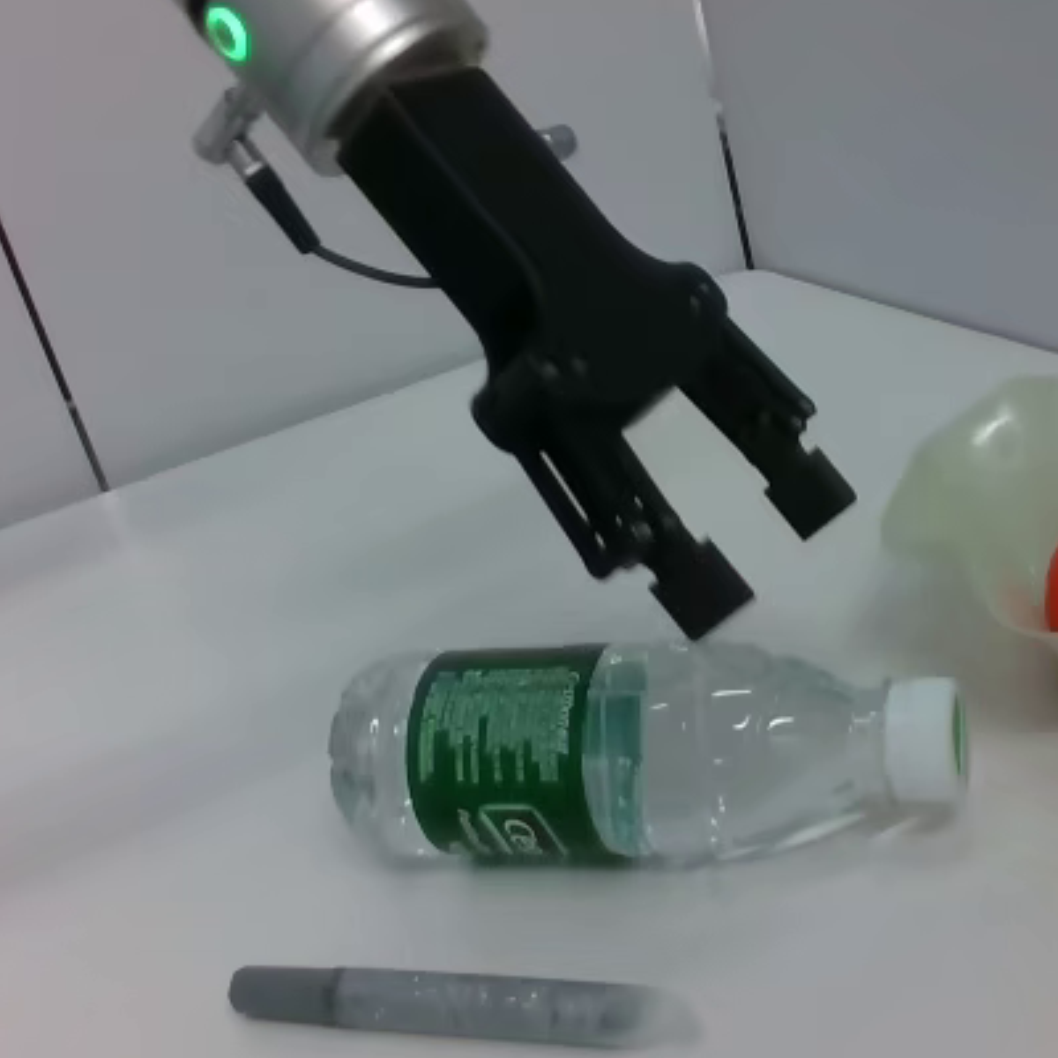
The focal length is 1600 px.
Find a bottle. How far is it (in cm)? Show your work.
Pixel: (604, 752)
Edges: (331, 753), (966, 753)
Apparent size = 966 - 331 = 635 px
Real size ~ 17.8 cm
Distance = focal length * real size / apparent size = 1600 * 17.8 / 635 = 44.9 cm
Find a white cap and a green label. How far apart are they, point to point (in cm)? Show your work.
White cap: pixel (927, 765), depth ~ 41.1 cm
Green label: pixel (498, 720), depth ~ 43.6 cm
Difference in the image plane ~ 11.3 cm
Depth difference = 43.6 - 41.1 = 2.5 cm
Straight-line distance = sqrt(difference in the image plane**2 + depth difference**2) = sqrt(11.3**2 + 2.5**2) = 11.6 cm
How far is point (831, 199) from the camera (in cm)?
87.3
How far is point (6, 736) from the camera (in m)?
0.613
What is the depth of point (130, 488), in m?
0.851
